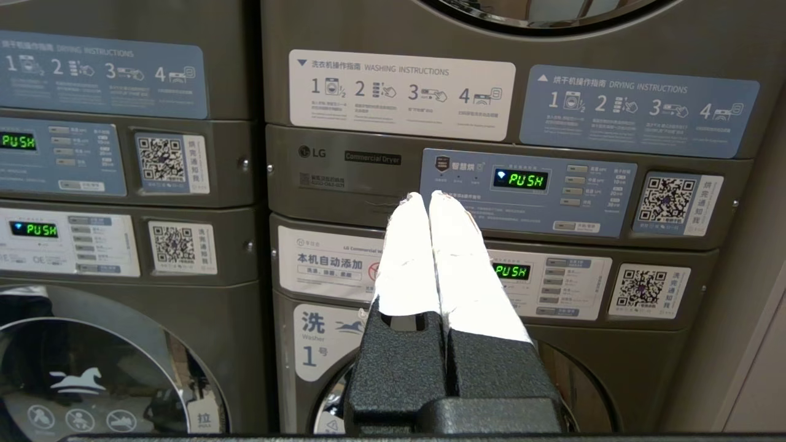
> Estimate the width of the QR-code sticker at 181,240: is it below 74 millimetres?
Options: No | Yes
No
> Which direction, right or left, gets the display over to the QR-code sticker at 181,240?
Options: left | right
left
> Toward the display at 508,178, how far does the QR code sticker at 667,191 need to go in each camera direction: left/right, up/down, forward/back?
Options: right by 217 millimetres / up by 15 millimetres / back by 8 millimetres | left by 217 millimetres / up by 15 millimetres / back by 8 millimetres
left by 217 millimetres / up by 15 millimetres / back by 8 millimetres
